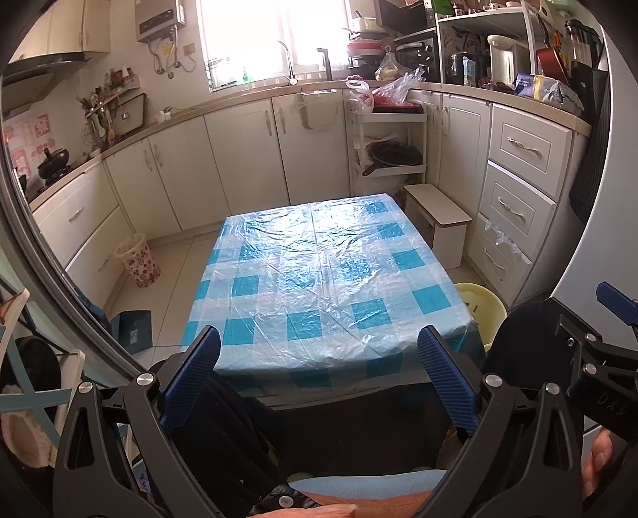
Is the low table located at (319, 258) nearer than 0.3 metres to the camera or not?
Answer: No.
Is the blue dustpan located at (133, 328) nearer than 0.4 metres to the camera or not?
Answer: No.
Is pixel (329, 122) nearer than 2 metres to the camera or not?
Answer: Yes.
